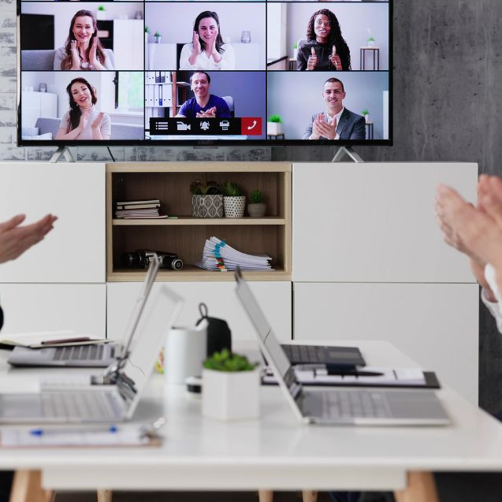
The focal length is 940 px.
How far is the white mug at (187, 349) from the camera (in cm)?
190.3
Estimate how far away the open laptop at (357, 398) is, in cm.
164.6
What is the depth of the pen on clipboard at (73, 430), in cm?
148.4
